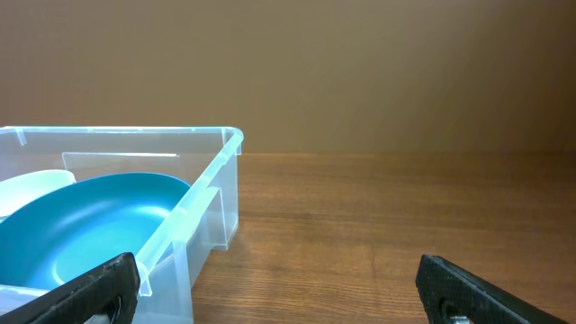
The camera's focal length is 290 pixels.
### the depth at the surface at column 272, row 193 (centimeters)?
48.8cm

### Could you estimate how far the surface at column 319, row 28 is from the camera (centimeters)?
52.2cm

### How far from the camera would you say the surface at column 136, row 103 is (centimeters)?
62.1cm

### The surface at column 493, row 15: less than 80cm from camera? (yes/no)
Yes

